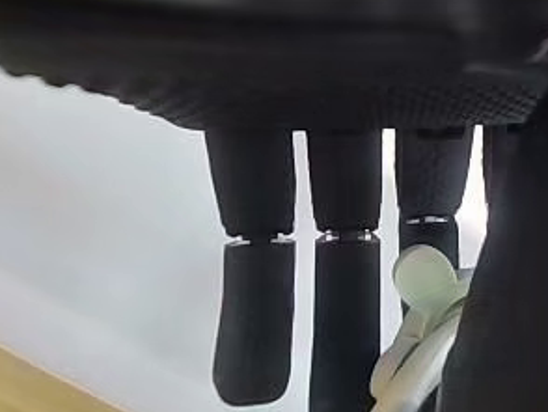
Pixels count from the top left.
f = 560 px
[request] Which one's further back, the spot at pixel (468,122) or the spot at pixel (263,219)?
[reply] The spot at pixel (263,219)
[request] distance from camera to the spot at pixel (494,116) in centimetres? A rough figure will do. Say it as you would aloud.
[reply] Eight centimetres
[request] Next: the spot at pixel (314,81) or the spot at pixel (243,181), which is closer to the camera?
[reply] The spot at pixel (314,81)
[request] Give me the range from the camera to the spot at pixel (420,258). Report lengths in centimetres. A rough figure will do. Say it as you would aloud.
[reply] Thirteen centimetres
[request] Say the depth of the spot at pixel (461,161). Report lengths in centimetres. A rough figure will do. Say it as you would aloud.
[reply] Thirteen centimetres
